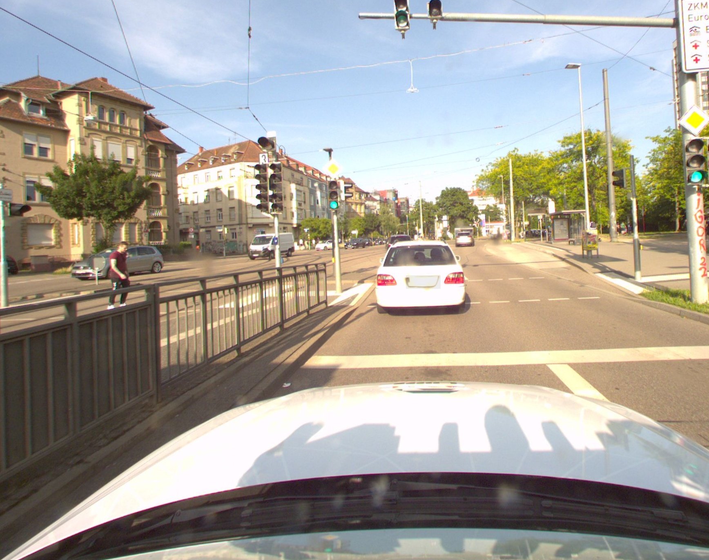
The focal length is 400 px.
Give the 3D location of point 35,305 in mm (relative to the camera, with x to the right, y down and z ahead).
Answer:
(-1742, 117, 2583)

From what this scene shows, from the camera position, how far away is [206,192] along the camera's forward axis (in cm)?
7042

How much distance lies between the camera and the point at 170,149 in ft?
153

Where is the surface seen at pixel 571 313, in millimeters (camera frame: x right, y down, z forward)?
(4073, 647, 6966)

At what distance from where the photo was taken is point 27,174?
37722mm

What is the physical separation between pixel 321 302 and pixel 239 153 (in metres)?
63.9

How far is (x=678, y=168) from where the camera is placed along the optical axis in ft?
110

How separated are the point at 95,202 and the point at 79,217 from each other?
258 centimetres

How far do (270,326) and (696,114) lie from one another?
322 inches

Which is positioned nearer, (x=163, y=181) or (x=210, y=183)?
(x=163, y=181)

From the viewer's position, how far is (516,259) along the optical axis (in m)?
19.8

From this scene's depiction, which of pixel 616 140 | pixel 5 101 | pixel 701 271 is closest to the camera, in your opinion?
pixel 5 101

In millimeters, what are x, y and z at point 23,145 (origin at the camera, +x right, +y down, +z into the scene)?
(-27487, -11556, 37630)

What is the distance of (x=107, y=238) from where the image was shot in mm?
33957

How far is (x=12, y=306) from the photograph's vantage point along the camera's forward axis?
2.49m

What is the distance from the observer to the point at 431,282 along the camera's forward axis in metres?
7.22

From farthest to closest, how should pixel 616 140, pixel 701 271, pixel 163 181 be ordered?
pixel 163 181
pixel 616 140
pixel 701 271

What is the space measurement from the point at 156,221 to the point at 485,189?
1692 inches

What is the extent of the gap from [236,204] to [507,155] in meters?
43.5

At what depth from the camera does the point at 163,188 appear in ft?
148

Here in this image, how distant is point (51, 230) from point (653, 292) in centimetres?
4579

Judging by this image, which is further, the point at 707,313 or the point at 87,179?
the point at 87,179

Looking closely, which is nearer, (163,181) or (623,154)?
(623,154)
